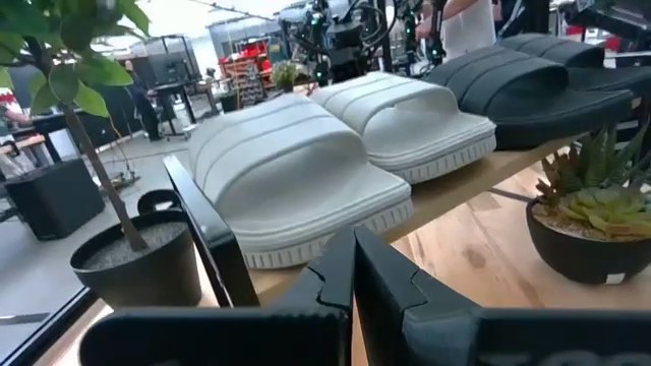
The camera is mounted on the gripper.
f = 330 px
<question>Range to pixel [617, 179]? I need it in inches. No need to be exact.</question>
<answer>12</answer>
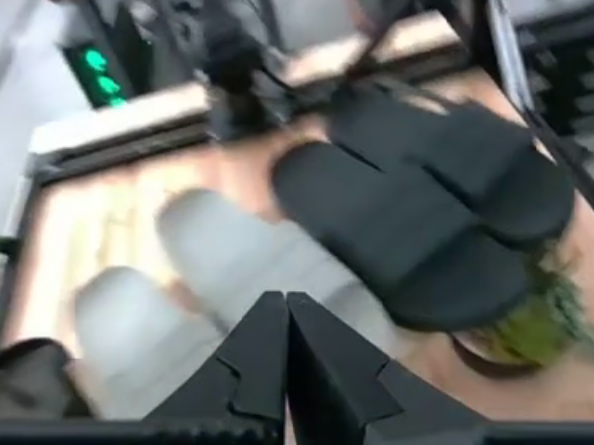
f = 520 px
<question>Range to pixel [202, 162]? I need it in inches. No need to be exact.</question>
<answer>31</answer>
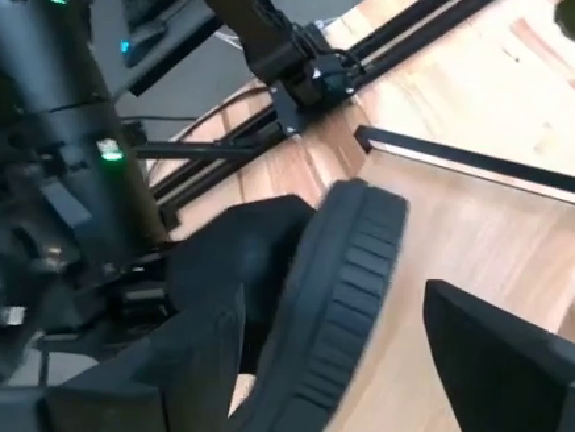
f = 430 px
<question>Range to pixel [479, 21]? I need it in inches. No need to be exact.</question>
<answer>23</answer>
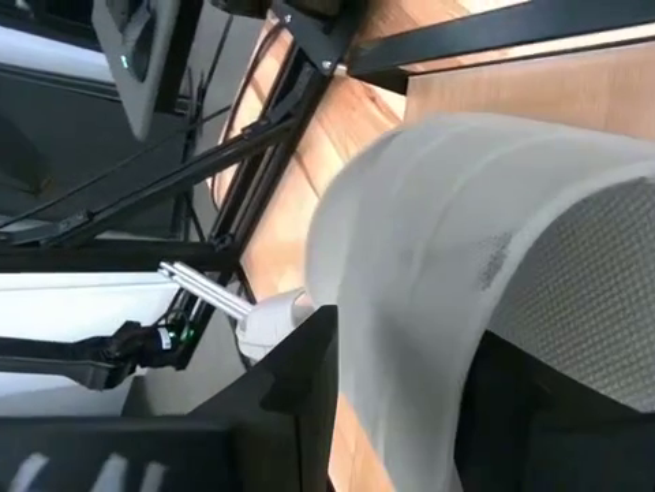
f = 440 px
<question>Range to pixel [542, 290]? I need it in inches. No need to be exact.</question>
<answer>5</answer>
